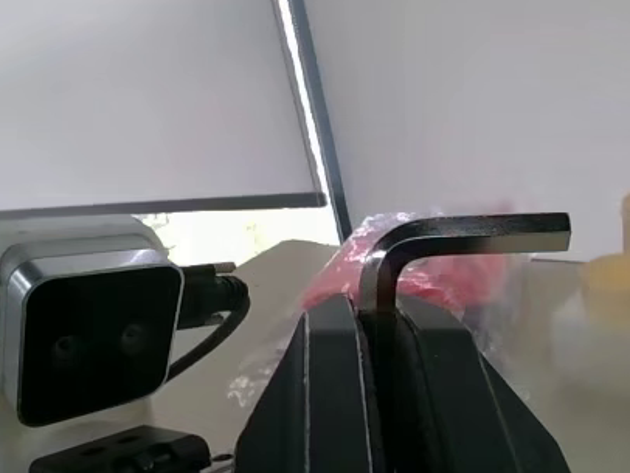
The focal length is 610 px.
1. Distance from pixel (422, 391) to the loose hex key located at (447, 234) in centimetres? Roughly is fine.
Roughly 3 centimetres.
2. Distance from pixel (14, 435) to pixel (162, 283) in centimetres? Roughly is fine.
Roughly 6 centimetres.
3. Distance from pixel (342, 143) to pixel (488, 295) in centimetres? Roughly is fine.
Roughly 51 centimetres.
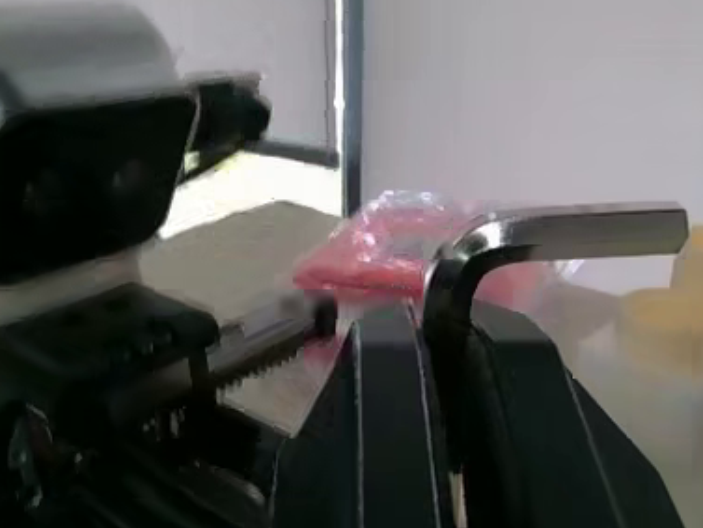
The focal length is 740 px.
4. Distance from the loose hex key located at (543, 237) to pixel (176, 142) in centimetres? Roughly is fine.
Roughly 9 centimetres.
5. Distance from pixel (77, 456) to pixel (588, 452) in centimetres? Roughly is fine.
Roughly 10 centimetres.
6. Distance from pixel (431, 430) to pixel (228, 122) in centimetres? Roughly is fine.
Roughly 12 centimetres.
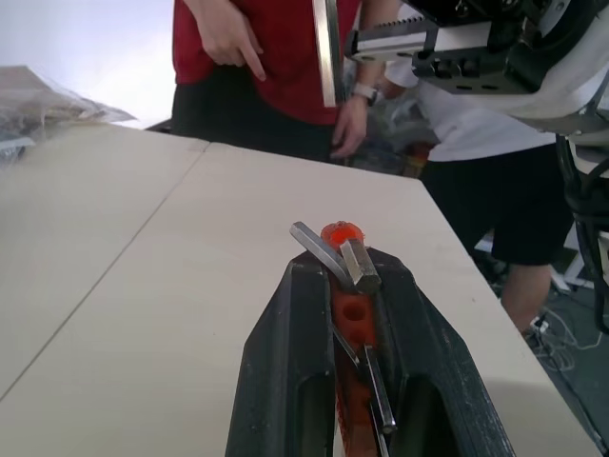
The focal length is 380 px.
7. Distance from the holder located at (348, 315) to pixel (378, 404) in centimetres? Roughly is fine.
Roughly 2 centimetres.
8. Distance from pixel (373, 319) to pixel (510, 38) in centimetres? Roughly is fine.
Roughly 10 centimetres.
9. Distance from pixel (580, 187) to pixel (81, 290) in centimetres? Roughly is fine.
Roughly 37 centimetres.
